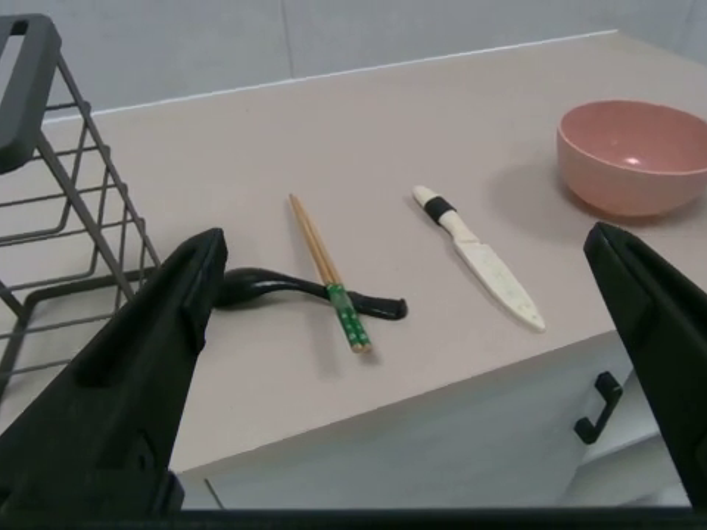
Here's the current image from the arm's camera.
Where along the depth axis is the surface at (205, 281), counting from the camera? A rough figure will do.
About 11 cm.
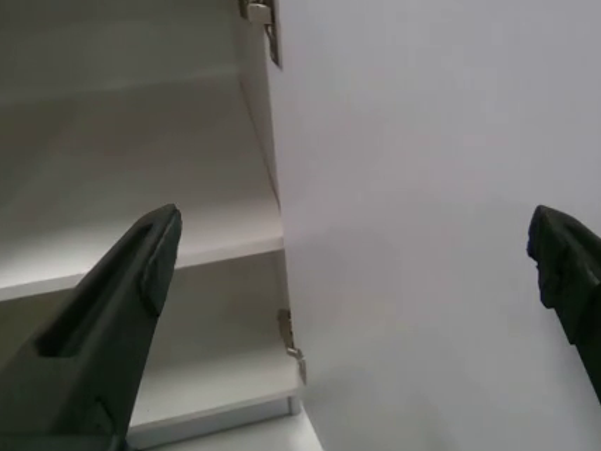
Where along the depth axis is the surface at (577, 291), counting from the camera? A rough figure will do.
About 9 cm.
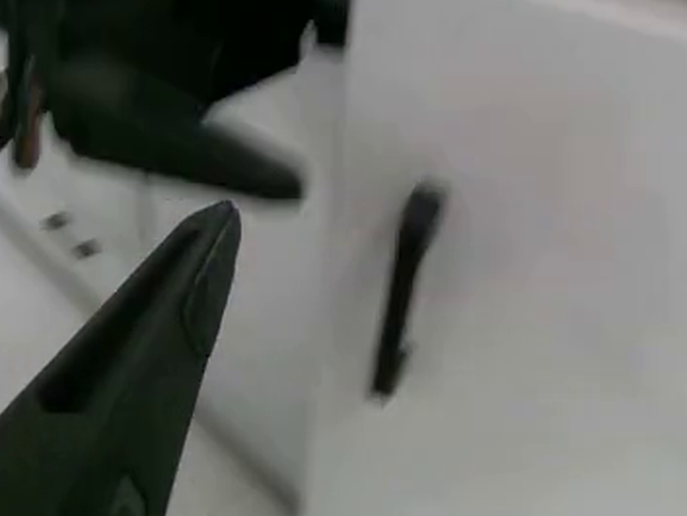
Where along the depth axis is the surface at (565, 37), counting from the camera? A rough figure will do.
About 18 cm.
